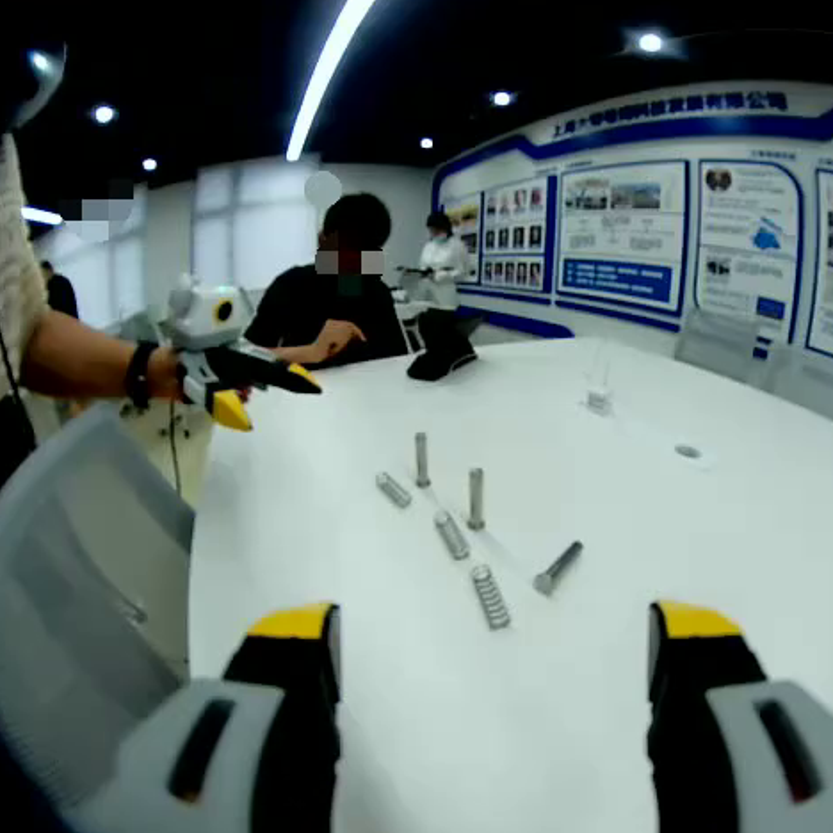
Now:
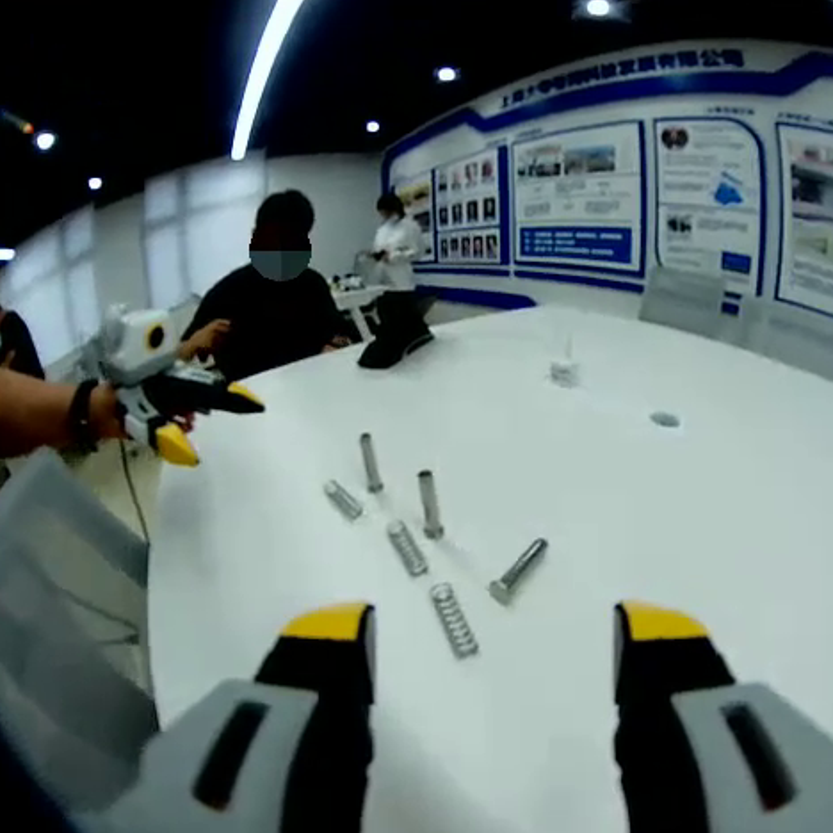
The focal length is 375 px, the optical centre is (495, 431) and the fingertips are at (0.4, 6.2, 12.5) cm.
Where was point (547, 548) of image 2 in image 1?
[582, 550]
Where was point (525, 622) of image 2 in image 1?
[562, 613]
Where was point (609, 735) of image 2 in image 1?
[642, 733]
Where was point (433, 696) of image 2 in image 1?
[467, 664]
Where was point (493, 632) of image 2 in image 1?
[530, 617]
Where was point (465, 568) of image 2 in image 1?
[504, 558]
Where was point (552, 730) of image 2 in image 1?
[581, 723]
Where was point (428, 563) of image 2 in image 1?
[469, 549]
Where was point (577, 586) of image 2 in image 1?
[606, 585]
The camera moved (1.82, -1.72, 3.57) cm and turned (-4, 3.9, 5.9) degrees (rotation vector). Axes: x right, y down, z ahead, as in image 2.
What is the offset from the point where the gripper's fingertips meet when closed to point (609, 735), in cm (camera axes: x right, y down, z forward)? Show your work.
Same point in image 1: (642, 733)
Lens distortion: too large to triangulate
Depth by eye ~ 14.1 cm
Right of the camera ~ 6.0 cm
Down from the camera ~ 15.9 cm
Offset = (right, down, depth) - fingertips = (6.0, 15.9, 14.1) - (0.4, 6.2, 12.5) = (5.6, 9.7, 1.6) cm
Between the fingers? no
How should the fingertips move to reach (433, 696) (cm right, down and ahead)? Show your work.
Same point in image 1: (467, 664)
Lens distortion: too large to triangulate
Depth by eye ~ 16.8 cm
Right of the camera ~ -3.4 cm
Down from the camera ~ 14.7 cm
Offset = (right, down, depth) - fingertips = (-3.4, 14.7, 16.8) - (0.4, 6.2, 12.5) = (-3.8, 8.5, 4.3) cm
Between the fingers? no
